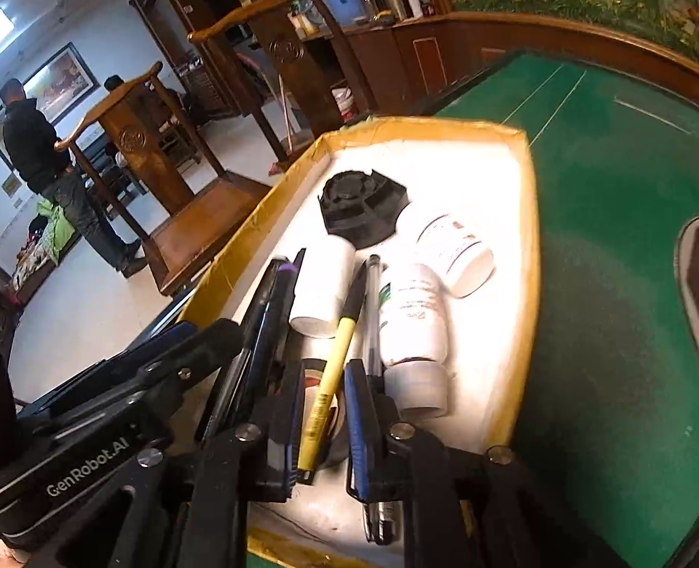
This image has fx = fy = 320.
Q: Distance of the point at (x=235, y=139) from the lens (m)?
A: 2.802 m
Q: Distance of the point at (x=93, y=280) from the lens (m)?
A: 2.172 m
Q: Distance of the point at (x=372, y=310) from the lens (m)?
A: 0.177 m
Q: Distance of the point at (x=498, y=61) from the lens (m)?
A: 0.398 m
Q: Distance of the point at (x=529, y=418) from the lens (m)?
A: 0.134 m
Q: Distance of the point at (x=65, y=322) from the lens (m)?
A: 1.947 m
